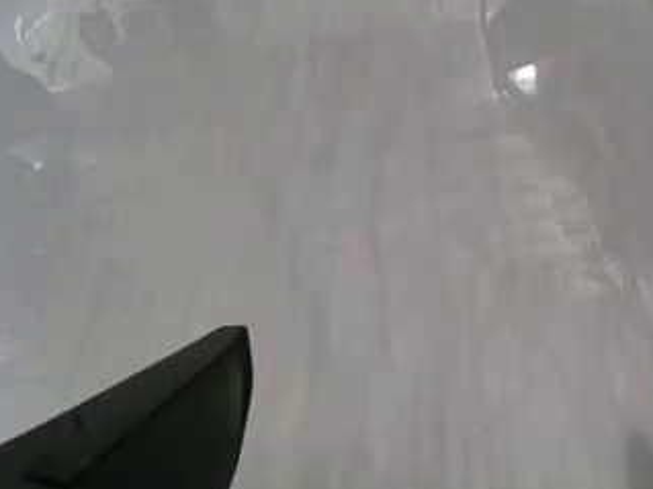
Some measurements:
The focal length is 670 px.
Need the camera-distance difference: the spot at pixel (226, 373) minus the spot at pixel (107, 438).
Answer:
Roughly 2.3 centimetres.
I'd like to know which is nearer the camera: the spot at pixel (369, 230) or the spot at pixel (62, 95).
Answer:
The spot at pixel (369, 230).
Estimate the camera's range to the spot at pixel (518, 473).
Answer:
Roughly 12.2 centimetres.
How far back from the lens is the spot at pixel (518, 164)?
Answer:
Roughly 16.5 centimetres.
